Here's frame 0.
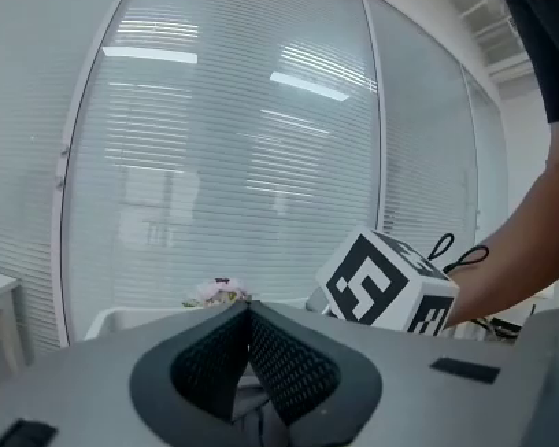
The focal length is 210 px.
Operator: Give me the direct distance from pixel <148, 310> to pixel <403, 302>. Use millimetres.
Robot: 276
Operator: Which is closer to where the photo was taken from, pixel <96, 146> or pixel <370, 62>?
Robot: pixel <96, 146>
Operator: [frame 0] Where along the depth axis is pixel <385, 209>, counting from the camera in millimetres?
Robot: 811
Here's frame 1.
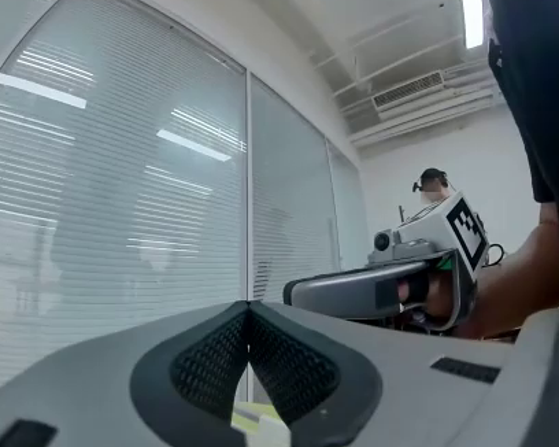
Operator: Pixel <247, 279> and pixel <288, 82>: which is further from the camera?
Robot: pixel <288, 82>
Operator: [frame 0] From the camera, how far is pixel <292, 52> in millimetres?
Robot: 615
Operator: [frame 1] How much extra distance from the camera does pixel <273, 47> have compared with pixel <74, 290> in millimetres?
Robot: 1057
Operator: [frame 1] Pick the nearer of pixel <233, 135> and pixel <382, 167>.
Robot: pixel <233, 135>
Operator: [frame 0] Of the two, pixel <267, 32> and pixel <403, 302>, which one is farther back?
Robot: pixel <267, 32>
